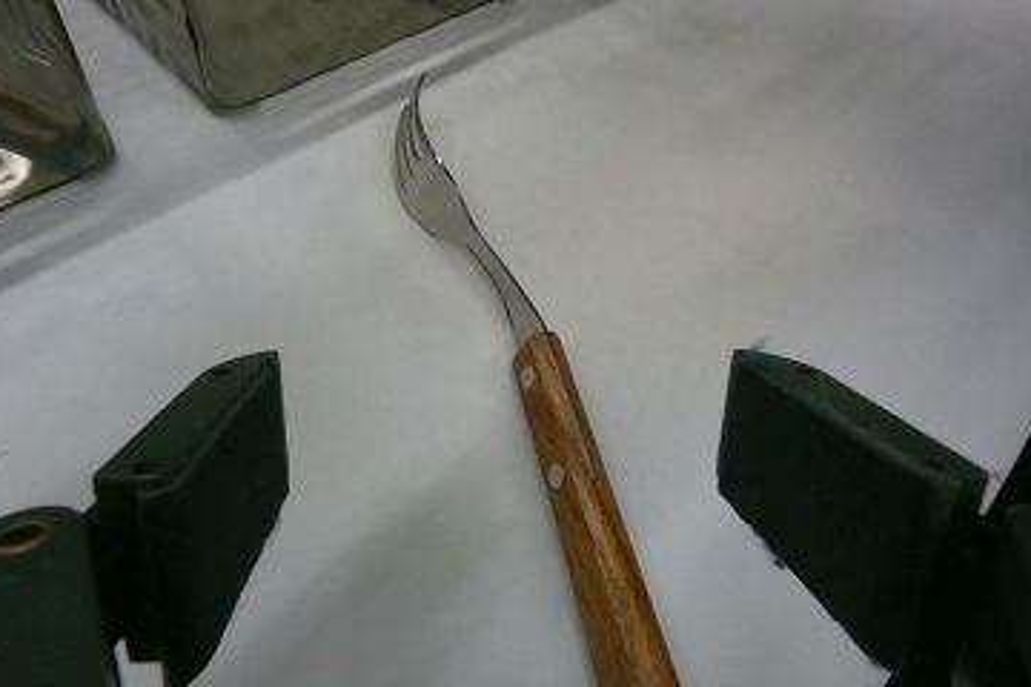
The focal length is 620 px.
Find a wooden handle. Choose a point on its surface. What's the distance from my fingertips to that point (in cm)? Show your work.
Where the fingertips would meet: at (508, 385), depth ≈ 11.4 cm
Wooden handle: at (631, 654), depth ≈ 12.2 cm
Forward = object depth - fingertip depth = 12.2 - 11.4 = 0.8 cm
Right of the fingertips ≈ 2.5 cm
Down from the fingertips ≈ 5.4 cm
Total distance = √(forward² + right² + down²) = √(0.8² + 2.5² + 5.4²) = 6.0 cm
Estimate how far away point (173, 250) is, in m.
0.179
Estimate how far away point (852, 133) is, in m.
0.246
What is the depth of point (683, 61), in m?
0.260
